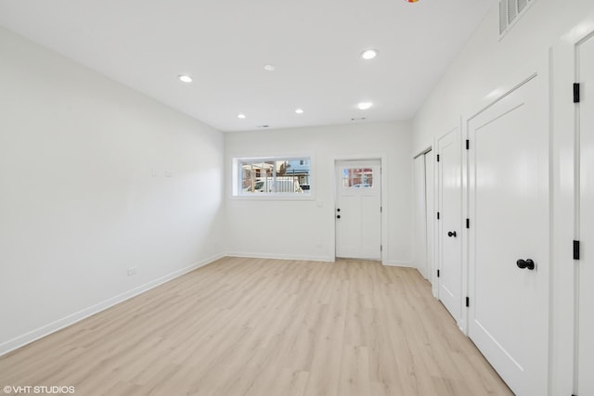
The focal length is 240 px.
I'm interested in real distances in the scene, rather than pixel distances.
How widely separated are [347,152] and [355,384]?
3.87m

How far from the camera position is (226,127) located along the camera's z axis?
16.4 feet

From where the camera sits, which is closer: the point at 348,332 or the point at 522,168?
the point at 522,168

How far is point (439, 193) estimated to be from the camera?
2.94 meters

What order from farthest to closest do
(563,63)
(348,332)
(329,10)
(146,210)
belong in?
(146,210) > (348,332) > (329,10) > (563,63)

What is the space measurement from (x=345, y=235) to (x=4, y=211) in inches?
180

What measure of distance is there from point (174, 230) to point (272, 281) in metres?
1.78

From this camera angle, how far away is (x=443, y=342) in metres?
2.15

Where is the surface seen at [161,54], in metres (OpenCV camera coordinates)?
(-1.34, -1.43, 2.42)

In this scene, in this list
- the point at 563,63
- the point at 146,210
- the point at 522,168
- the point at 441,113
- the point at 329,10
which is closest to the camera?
the point at 563,63

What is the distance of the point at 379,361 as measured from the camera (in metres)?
1.92

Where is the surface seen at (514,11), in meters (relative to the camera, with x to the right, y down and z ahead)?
(1.38, -1.18, 1.54)

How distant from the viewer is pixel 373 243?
191 inches

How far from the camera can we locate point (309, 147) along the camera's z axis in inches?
196

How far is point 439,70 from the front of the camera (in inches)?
107

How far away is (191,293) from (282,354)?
6.03 feet

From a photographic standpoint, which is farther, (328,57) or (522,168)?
(328,57)

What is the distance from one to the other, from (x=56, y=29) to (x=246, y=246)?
4.18 meters

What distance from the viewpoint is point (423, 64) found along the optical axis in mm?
2594

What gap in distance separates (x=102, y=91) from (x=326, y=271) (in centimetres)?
403

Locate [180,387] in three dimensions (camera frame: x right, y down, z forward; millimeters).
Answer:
(-796, 1294, 1662)

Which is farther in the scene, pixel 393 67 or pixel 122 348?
pixel 393 67

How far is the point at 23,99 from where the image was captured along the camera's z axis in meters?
2.15
